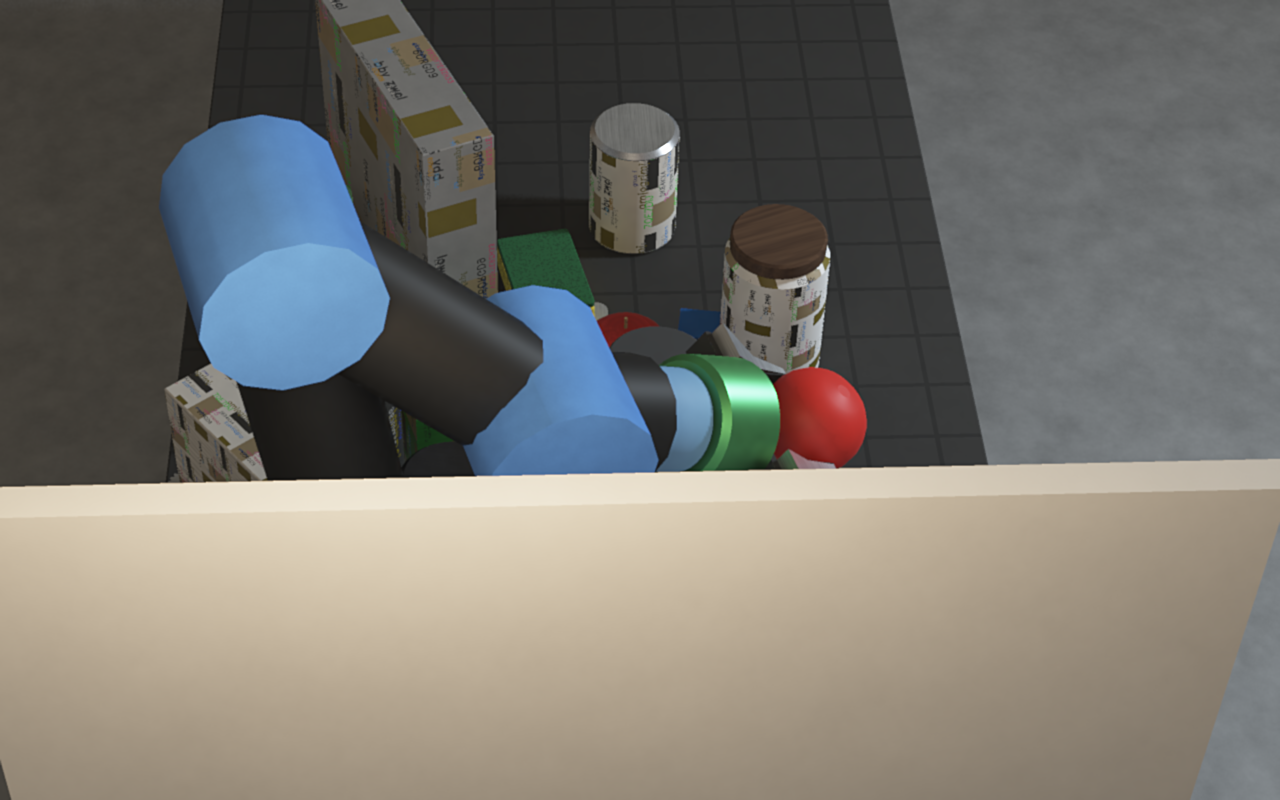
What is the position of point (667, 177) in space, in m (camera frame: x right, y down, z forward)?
(0.023, -0.184, 1.964)

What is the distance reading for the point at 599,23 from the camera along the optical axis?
224.3 centimetres

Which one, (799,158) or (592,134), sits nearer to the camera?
(592,134)

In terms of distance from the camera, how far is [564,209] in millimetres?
2052

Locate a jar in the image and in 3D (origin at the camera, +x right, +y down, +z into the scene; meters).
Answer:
[777, 284], at (0.105, -0.088, 1.807)

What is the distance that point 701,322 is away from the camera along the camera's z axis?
6.262 ft

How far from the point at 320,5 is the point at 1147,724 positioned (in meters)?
0.881

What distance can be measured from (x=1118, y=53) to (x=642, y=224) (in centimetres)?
153.5

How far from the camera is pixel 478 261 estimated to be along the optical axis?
178.0cm

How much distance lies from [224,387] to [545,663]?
465mm

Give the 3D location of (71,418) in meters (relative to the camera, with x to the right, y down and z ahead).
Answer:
(-0.665, 0.022, 2.775)

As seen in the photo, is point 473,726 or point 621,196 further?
point 621,196

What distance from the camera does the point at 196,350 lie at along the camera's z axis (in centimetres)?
191.9

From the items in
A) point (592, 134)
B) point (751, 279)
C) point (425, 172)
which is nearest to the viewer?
point (425, 172)

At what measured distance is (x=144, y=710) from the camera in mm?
1241

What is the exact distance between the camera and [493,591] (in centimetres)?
118.8

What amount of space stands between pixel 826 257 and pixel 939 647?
2.092 feet

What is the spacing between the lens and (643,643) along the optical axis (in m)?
1.224
